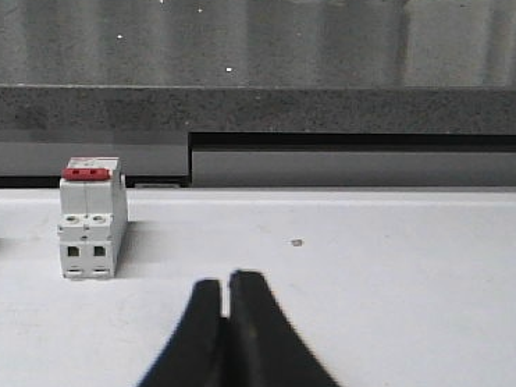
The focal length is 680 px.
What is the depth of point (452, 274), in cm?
47.6
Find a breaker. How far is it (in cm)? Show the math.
Pixel: (92, 226)
Edge pixels: (92, 158), (92, 277)
Apparent span = 277 − 158 = 119 px
Real span ≈ 8.2 cm
Distance = focal length × real span ÷ apparent span = 680 × 8.2 ÷ 119 = 46.9 cm
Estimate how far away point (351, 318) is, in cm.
43.4
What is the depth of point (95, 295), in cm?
45.7
